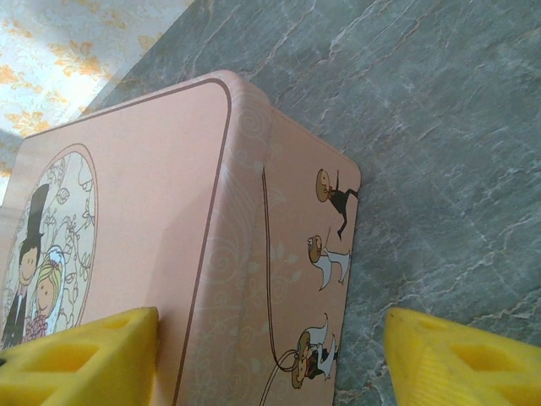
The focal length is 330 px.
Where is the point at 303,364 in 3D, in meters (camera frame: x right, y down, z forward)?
(0.011, 0.061, 0.122)

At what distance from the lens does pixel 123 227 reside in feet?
0.383

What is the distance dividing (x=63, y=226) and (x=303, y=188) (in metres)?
0.114

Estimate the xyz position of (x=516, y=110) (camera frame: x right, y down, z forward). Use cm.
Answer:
(9.2, -3.4, 12.4)

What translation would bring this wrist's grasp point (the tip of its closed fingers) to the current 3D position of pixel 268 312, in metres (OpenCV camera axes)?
(-0.002, 0.001, 0.013)

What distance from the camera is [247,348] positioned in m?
0.099

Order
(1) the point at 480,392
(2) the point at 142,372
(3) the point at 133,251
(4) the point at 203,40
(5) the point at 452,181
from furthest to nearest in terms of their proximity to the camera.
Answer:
(4) the point at 203,40 → (5) the point at 452,181 → (3) the point at 133,251 → (2) the point at 142,372 → (1) the point at 480,392

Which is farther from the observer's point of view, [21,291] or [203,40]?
[203,40]

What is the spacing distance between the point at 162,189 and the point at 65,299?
0.237 feet

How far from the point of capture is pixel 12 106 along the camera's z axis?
41.9 centimetres

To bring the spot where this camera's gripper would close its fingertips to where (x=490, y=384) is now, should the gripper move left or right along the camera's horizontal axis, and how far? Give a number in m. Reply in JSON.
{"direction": "right", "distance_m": 0.037}

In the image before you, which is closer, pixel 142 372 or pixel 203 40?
pixel 142 372

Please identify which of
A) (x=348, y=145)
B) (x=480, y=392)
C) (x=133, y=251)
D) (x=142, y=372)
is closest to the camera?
(x=480, y=392)

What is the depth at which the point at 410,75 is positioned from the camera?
0.504 feet

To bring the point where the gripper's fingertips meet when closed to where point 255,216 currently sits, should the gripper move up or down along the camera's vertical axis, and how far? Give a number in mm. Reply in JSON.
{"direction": "up", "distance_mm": 30}

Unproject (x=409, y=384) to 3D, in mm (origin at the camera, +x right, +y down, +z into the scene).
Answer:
(34, 46, 81)

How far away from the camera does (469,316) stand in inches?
4.67

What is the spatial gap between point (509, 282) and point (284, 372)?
0.276ft

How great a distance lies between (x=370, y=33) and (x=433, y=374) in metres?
0.163

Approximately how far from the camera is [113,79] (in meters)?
0.396

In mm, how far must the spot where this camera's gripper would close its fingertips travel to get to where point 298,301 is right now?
28

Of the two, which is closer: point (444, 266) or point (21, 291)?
point (444, 266)

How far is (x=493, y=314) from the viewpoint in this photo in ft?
0.376

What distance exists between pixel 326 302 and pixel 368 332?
0.025 meters

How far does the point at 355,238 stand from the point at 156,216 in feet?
0.296

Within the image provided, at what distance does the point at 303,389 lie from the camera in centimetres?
12.2

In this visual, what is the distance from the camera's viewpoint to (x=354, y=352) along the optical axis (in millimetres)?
142
